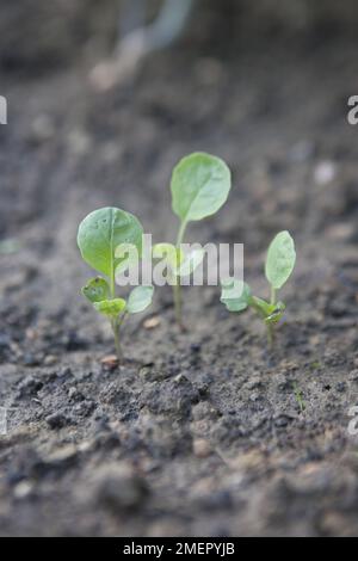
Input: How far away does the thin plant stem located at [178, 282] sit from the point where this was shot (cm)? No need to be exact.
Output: 34 cm or so.
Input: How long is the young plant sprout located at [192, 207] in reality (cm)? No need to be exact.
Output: close to 5 cm
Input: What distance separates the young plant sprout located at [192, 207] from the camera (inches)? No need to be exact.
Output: 13 in.
